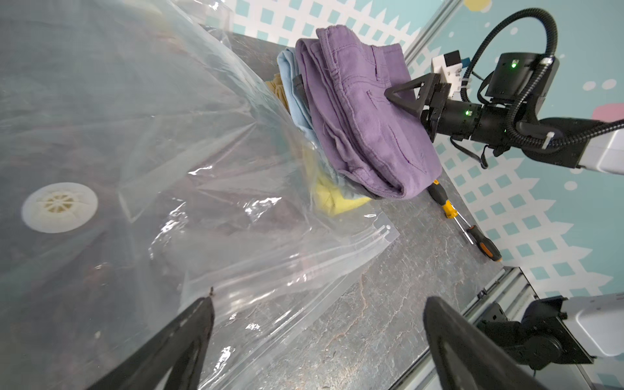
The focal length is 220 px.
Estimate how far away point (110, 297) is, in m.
0.22
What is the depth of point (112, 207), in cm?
25.6
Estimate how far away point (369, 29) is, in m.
0.68
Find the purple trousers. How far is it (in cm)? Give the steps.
Pixel: (375, 144)
Edge pixels: (336, 25), (394, 198)
Size in the image = sqrt((394 - 336)^2 + (198 - 25)^2) = 182 px
Actual size ≈ 23.9 cm
Depth = focal length * actual size / size in the image = 220 * 23.9 / 182 = 28.9 cm
